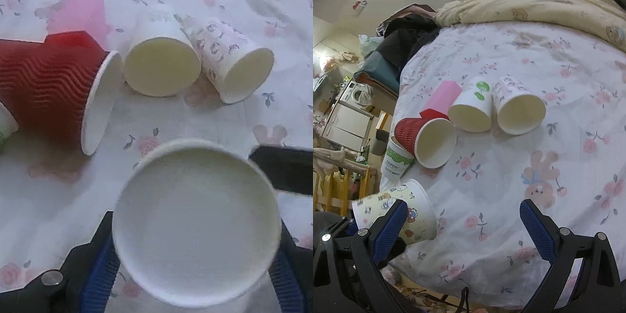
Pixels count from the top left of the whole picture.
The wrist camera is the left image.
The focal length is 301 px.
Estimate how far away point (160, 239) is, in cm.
8.6
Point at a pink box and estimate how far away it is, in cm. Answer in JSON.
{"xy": [83, 17], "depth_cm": 25.8}
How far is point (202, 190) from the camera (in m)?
0.09
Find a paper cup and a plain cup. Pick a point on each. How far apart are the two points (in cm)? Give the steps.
Paper cup: pixel (195, 220), depth ≈ 8.7 cm
Plain cup: pixel (161, 60), depth ≈ 26.1 cm
Gap across the image ≈ 10.2 cm
Depth gap = 26.1 - 8.7 = 17.4 cm
Straight-line distance = √(gap across the image² + depth gap²) = √(10.2² + 17.4²) = 20.2 cm
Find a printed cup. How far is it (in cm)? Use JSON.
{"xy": [234, 60], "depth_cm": 26.0}
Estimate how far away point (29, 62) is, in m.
0.20
